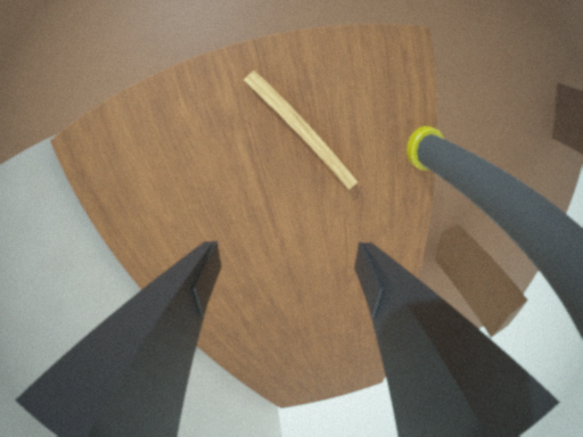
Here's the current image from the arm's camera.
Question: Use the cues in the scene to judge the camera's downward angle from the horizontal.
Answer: 56 degrees

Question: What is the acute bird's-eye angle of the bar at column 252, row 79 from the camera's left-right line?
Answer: 47 degrees

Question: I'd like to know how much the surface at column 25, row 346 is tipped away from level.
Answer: 90 degrees

